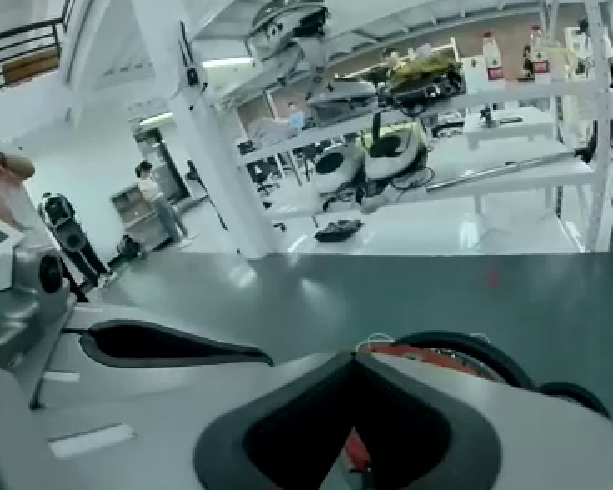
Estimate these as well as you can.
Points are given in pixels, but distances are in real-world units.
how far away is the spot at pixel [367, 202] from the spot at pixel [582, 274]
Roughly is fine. 1.04 meters
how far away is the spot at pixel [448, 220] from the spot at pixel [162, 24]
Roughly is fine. 2.34 meters
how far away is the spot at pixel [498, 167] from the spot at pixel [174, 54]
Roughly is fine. 1.94 meters
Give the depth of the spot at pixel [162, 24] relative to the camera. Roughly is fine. 1.18 meters
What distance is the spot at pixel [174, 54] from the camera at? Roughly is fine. 1.28 meters
